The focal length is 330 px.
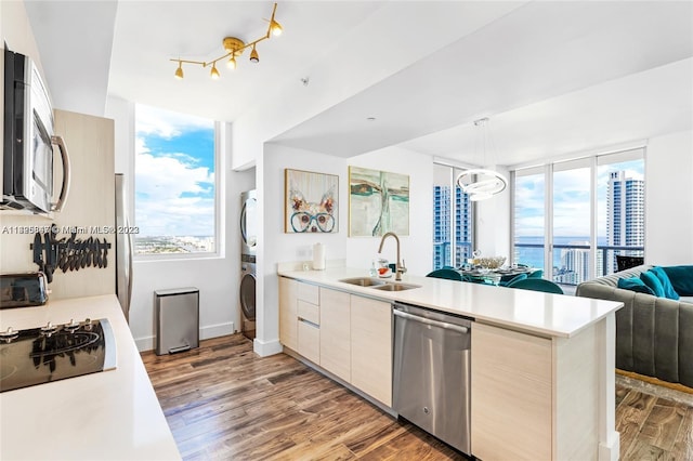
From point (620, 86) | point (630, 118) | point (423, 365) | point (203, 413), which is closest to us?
point (423, 365)

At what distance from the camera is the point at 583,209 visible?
5.81 metres

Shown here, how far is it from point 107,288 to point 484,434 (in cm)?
236

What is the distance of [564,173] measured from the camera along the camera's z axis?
606 cm

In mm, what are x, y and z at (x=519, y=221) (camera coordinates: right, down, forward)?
(3553, -189, 6789)

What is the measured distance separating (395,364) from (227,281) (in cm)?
266

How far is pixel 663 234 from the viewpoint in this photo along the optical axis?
4758 mm

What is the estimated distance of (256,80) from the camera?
2.99 meters

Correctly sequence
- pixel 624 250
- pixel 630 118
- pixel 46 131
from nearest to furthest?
pixel 46 131, pixel 630 118, pixel 624 250

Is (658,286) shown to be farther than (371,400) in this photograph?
Yes

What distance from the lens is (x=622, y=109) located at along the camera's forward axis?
3.83 metres

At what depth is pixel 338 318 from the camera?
2646mm

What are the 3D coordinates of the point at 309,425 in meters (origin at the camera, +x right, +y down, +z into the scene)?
(-0.25, 1.29, 2.18)

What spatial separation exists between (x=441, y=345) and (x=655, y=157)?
17.4ft

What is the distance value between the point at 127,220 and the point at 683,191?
6.78 meters

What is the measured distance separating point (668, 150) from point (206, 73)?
6161mm

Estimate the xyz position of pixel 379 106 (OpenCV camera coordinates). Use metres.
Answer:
(0.25, -0.92, 2.46)

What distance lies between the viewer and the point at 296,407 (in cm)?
241

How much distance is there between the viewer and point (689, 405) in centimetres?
238

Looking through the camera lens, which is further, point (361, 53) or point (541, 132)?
point (541, 132)

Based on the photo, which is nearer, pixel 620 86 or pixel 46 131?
pixel 46 131

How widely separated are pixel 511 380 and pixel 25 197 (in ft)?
6.36

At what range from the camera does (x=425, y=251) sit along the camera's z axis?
5551mm
